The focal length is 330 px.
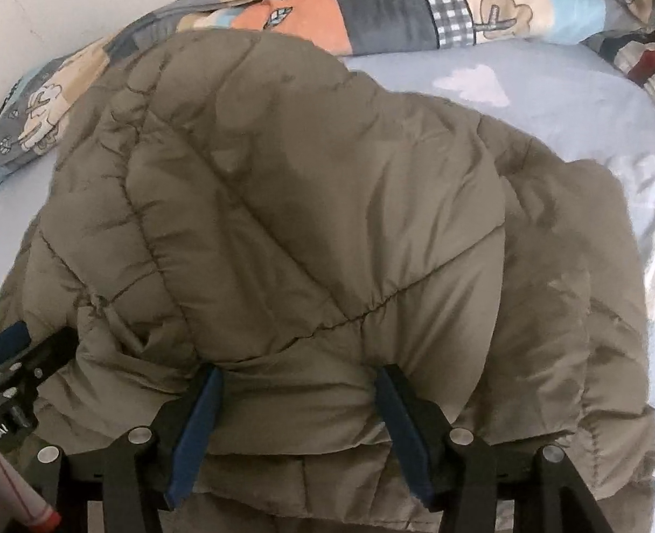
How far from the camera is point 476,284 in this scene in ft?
0.366

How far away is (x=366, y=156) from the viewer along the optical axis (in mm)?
117

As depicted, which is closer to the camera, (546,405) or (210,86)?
(546,405)

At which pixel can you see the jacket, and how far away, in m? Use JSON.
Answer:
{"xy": [305, 209], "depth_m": 0.116}

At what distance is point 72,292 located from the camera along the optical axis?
0.123 meters

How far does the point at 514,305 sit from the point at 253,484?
0.126 m

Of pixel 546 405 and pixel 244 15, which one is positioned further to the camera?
pixel 244 15

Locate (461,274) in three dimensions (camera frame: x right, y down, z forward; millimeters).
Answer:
(48, 3, 112)

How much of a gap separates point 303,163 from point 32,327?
0.170 m

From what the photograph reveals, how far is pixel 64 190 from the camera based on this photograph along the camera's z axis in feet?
0.405

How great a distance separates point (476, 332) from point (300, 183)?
0.082m

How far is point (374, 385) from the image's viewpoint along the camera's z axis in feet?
0.373

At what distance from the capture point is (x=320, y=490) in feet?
0.348

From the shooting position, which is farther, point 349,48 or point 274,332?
point 349,48

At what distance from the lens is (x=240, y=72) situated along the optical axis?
12.5 cm

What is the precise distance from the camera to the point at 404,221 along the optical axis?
113mm

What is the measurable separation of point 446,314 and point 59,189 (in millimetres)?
187

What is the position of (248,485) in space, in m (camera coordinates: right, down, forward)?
(-0.031, 0.090, 0.112)
